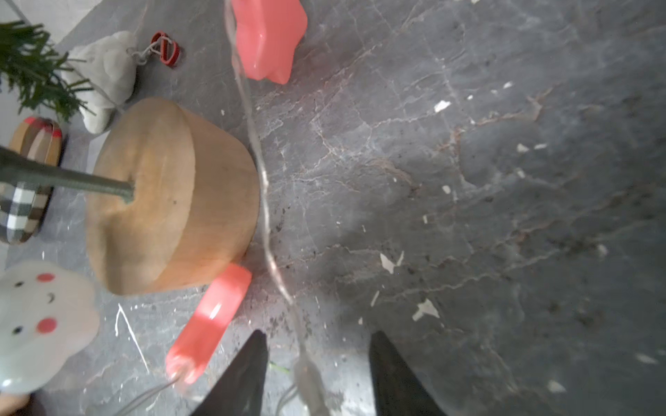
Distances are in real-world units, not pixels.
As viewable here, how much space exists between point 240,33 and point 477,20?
0.12m

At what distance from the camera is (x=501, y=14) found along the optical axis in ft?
0.34

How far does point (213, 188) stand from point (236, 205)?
0.057 feet

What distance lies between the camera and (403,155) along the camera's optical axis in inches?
4.59

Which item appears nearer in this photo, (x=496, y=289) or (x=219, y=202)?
(x=496, y=289)

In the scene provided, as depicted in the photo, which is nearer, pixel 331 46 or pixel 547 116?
pixel 547 116

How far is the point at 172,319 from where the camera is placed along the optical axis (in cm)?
17.5

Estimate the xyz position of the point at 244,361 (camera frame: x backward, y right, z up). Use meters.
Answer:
(-0.075, -0.025, -0.046)

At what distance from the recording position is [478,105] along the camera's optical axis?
105 millimetres

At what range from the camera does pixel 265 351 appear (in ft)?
0.31

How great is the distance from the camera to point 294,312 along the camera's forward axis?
0.432ft

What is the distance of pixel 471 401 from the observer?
0.09 meters

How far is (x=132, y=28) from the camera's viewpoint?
0.26m

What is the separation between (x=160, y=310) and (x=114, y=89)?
0.19m

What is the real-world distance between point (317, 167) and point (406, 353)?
9.8cm

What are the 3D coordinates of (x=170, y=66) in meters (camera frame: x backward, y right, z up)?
(-0.217, -0.140, 0.123)

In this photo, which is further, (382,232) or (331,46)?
(331,46)
